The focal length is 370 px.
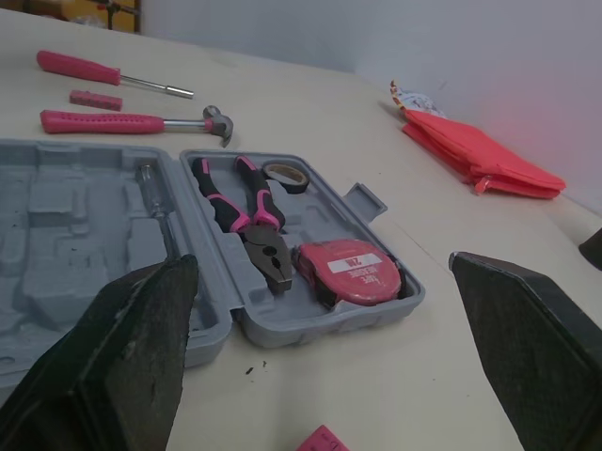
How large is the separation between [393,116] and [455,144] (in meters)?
0.204

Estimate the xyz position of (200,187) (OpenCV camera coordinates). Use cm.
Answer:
(-7.2, -2.8, 26.8)

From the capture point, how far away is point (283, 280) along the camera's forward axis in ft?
0.682

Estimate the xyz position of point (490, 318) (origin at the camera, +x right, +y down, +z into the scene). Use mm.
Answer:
(42, 20, 80)

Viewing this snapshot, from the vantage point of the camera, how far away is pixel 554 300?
66 mm

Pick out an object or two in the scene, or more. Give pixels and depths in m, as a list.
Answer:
- slim driver (85, 68): 0.418 m

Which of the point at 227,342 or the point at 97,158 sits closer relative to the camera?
the point at 227,342

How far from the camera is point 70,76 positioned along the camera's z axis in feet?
1.390

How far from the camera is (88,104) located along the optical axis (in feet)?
1.207

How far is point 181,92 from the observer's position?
0.467m

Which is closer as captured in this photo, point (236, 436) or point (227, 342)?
point (236, 436)

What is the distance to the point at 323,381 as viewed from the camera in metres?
0.184

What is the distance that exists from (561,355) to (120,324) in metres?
0.072

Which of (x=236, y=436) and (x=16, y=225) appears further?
(x=16, y=225)

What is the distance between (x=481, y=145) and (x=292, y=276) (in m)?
0.498

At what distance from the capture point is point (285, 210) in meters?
0.269

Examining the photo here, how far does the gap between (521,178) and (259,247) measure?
17.41 inches

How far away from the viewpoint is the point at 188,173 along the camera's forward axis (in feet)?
0.893
